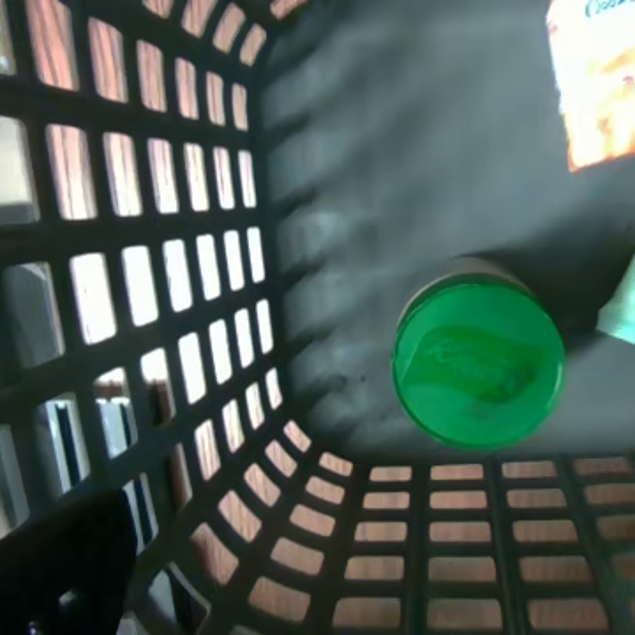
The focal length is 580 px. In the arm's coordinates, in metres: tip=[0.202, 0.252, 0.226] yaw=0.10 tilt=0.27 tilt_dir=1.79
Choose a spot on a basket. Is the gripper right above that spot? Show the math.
Basket: at (104, 283)
Spot straight below the gripper: (410, 349)
Gap right in the image ≈ -0.091 m
Gap up in the image ≈ 0.028 m
Image right, in the arm's axes = (cos(yaw), sin(yaw)) = (cos(0.10), sin(0.10)) = (0.995, 0.100)
Image up, in the arm's axes = (-sin(yaw), cos(yaw)) = (-0.100, 0.995)
Move = gap right · image right + gap up · image up = -0.091 · (0.995, 0.100) + 0.028 · (-0.100, 0.995) = (-0.093, 0.019) m
New position = tip + move = (0.202, 0.252) + (-0.093, 0.019) = (0.109, 0.271) m
Distance to move = √((-0.093)² + 0.019²) = 0.095 m
Lined up (within 0.02 m)? 0.095 ≥ 0.02, so no
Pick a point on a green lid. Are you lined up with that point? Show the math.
Green lid: at (480, 350)
Spot straight below the gripper: (410, 349)
Gap right in the image ≈ 0.026 m
Gap up in the image ≈ 0.000 m
Image right, in the arm's axes = (cos(yaw), sin(yaw)) = (cos(0.10), sin(0.10)) = (0.995, 0.100)
Image up, in the arm's axes = (-sin(yaw), cos(yaw)) = (-0.100, 0.995)
Move = gap right · image right + gap up · image up = 0.026 · (0.995, 0.100) + 0.000 · (-0.100, 0.995) = (0.026, 0.003) m
New position = tip + move = (0.202, 0.252) + (0.026, 0.003) = (0.228, 0.255) m
Distance to move = √(0.026² + 0.003²) = 0.026 m
Lined up (within 0.02 m)? 0.026 ≥ 0.02, so no
